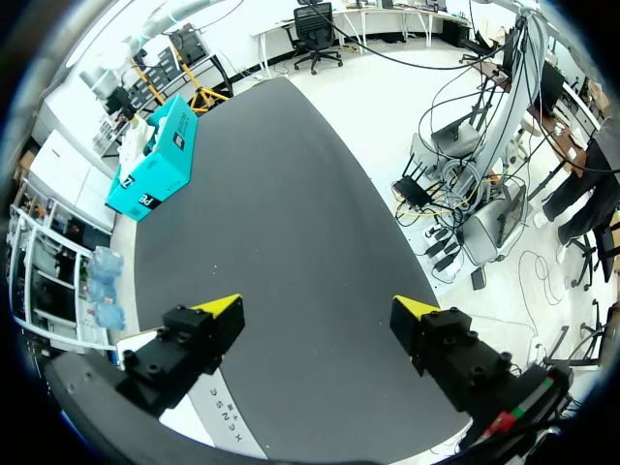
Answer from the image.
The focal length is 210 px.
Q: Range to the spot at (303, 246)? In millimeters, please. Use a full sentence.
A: The range from the camera to the spot at (303, 246) is 354 millimeters.
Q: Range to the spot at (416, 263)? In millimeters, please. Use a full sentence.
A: The range from the camera to the spot at (416, 263) is 301 millimeters.
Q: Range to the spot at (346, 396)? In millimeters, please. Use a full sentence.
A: The range from the camera to the spot at (346, 396) is 241 millimeters.
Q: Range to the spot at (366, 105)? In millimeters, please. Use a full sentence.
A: The range from the camera to the spot at (366, 105) is 1565 millimeters.
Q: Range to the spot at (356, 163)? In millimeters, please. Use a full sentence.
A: The range from the camera to the spot at (356, 163) is 398 millimeters.
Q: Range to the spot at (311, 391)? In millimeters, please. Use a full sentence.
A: The range from the camera to the spot at (311, 391) is 254 millimeters.
